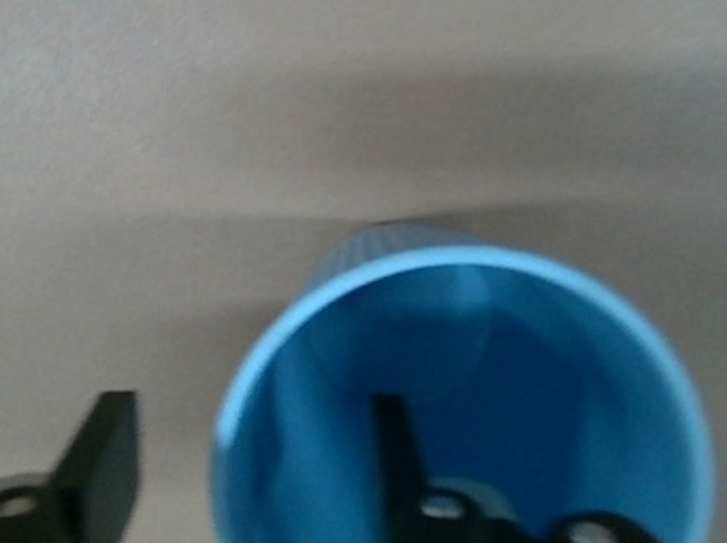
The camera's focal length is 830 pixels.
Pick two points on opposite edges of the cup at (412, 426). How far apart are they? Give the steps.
Real size ≈ 8.1 cm
Endpoints: (211, 480), (675, 357)
Apparent size = √((675 - 211)² + (480 - 357)²) = 480 px
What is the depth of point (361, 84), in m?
0.23
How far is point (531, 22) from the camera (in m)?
0.23
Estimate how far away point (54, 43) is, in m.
0.23
